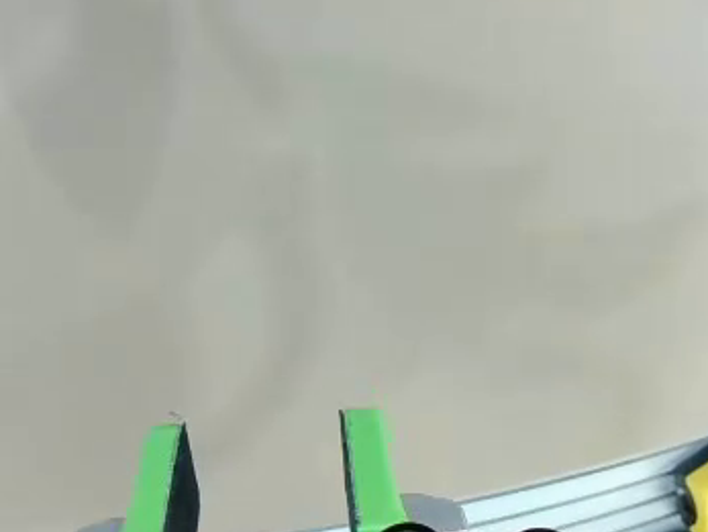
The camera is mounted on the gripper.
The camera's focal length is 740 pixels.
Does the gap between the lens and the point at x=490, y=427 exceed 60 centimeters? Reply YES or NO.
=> NO.
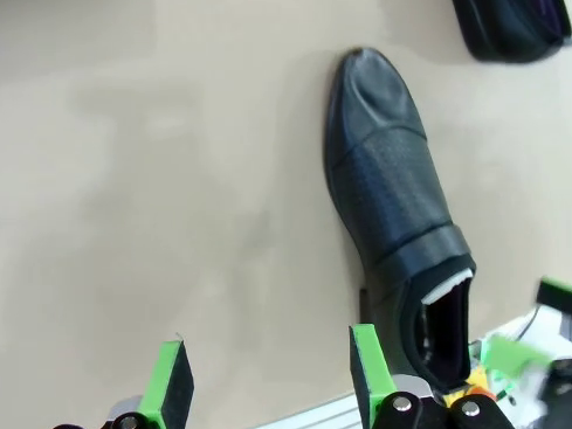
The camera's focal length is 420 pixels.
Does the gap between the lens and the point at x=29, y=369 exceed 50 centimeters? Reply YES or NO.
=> NO.
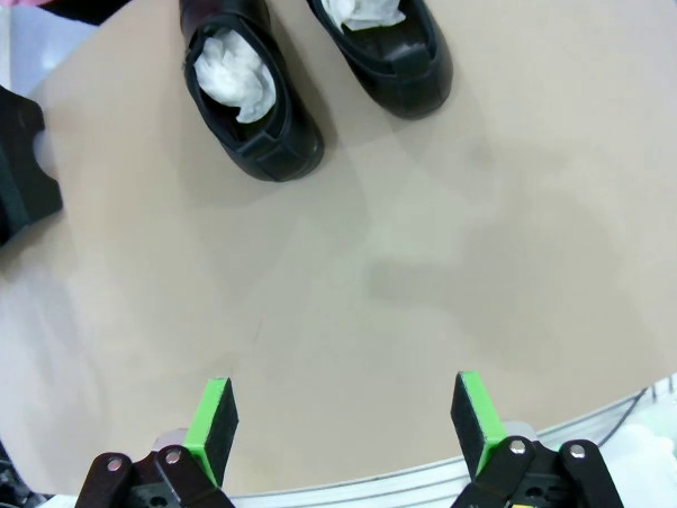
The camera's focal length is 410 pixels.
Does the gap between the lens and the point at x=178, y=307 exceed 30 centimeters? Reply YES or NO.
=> YES.
